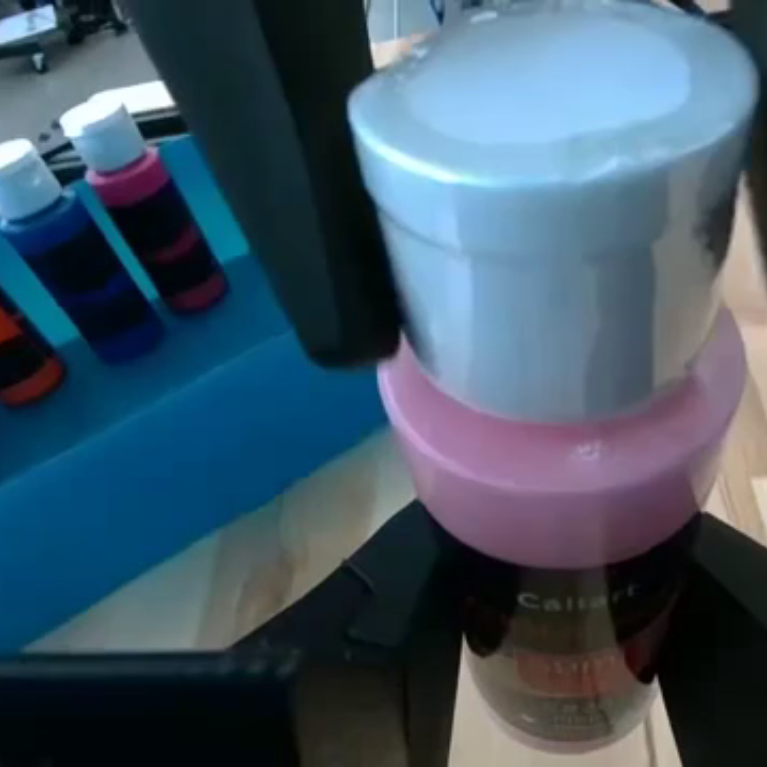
Q1. In three-dimensional space, how far apart are the white cap seen at (7, 171) and the pink bottle seen at (126, 171)?
A) 24 millimetres B) 85 millimetres C) 46 millimetres
A1. C

Q2. What distance separates the pink bottle seen at (126, 171) from the camera?
A) 300 millimetres B) 31 millimetres C) 141 millimetres D) 66 millimetres
A2. A

Q3. In this picture, how far from the camera is the white cap seen at (7, 171)?
A) 540 millimetres B) 65 millimetres C) 267 millimetres D) 132 millimetres
A3. C

Q4. What gripper opening do I need for the pink bottle seen at (126, 171)?
A) 15 millimetres B) 31 millimetres
A4. B

